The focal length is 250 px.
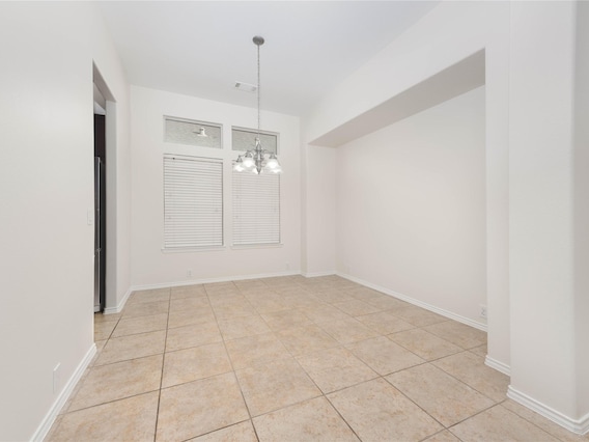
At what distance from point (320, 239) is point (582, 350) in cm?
412

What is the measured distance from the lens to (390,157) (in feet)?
13.5

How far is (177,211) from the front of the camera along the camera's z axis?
15.2 feet

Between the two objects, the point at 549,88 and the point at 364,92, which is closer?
the point at 549,88

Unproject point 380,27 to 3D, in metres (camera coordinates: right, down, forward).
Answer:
(0.99, -2.24, 2.94)

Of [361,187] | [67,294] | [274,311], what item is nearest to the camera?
[67,294]

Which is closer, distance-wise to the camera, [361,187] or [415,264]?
[415,264]

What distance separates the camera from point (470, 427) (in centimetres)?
153

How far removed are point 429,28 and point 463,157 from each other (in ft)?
4.73

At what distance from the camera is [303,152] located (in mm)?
5469

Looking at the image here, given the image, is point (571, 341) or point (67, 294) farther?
point (67, 294)

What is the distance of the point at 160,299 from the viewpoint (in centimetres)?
388

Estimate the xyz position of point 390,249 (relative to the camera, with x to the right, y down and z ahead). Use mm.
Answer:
(1558, 461, 4123)

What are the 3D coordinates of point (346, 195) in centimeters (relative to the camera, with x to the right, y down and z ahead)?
(108, -52, 521)

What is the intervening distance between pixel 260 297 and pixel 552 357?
3.26 m

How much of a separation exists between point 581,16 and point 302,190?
4329 mm

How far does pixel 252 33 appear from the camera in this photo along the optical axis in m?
3.04

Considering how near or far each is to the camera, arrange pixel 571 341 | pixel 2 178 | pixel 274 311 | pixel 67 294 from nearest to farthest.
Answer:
pixel 2 178, pixel 571 341, pixel 67 294, pixel 274 311

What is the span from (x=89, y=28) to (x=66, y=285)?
2.31 meters

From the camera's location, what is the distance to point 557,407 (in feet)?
5.19

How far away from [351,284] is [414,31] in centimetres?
384

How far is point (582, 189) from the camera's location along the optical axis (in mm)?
1568

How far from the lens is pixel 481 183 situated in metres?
2.85
